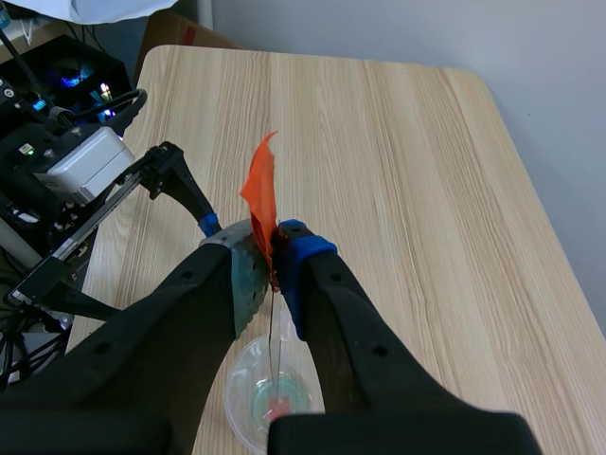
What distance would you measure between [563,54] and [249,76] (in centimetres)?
51.6

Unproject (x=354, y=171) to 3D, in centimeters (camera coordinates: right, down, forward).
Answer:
(6.5, -7.7, 52.7)

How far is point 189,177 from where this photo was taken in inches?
11.88

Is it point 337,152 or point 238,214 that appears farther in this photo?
point 337,152

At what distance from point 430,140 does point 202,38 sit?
24.69 inches

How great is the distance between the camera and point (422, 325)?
421 millimetres

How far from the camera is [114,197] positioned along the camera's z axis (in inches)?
11.03

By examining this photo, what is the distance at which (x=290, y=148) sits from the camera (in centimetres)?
53.3

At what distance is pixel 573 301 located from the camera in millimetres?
460

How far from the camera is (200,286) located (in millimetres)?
86

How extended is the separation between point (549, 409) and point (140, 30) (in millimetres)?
1165

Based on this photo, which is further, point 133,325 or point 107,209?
point 107,209

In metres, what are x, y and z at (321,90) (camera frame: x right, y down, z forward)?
(0.020, -0.222, 0.607)

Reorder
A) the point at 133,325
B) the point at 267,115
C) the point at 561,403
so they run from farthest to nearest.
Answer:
the point at 267,115
the point at 561,403
the point at 133,325

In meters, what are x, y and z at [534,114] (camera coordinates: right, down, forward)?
(0.420, -0.208, 0.682)

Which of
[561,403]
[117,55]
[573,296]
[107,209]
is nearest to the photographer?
[107,209]

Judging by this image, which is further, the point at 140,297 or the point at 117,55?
the point at 117,55

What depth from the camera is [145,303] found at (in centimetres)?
7.6

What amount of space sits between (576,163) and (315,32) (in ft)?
1.94

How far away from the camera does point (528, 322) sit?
17.26 inches

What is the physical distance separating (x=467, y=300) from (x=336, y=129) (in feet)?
1.00

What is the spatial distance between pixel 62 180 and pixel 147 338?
17.0 centimetres

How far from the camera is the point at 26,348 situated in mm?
562
